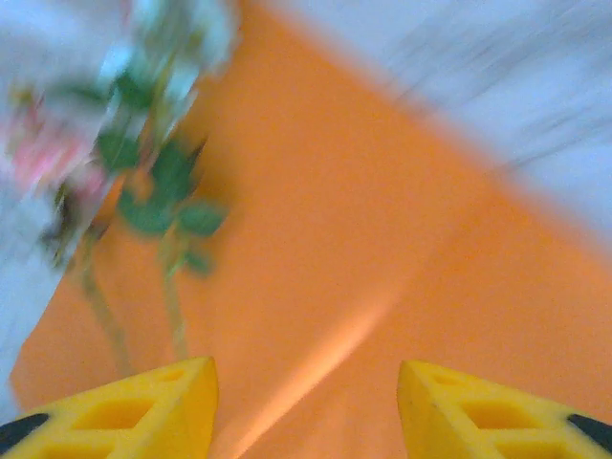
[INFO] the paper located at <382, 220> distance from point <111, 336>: 30.3 cm.
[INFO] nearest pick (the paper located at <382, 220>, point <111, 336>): The paper located at <382, 220>.
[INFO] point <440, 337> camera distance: 22.1 cm.
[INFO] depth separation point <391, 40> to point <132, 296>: 12.4 cm.
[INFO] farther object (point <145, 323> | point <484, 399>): Point <145, 323>.
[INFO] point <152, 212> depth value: 28.4 cm.
